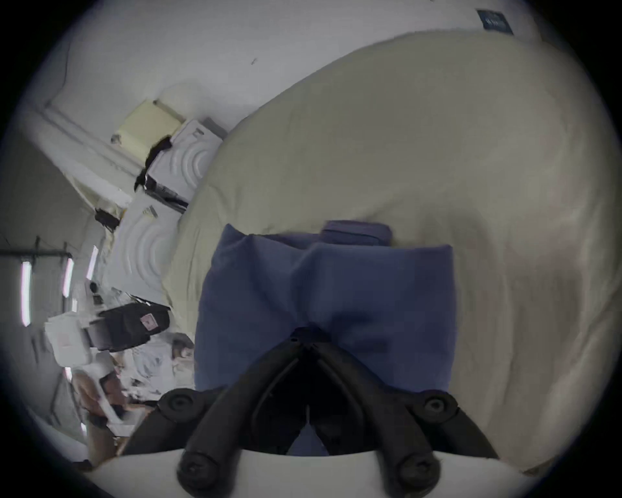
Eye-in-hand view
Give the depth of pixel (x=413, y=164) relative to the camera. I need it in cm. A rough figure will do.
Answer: 13 centimeters
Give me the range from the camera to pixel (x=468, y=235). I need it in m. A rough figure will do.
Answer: 0.09 meters
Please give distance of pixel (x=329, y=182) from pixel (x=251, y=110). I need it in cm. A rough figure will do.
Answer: 127 centimeters
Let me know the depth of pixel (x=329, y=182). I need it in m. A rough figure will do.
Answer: 0.18 meters
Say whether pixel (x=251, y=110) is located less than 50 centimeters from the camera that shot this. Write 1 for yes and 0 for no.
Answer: 0
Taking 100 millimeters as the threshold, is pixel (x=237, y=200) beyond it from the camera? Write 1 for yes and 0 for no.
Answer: 1
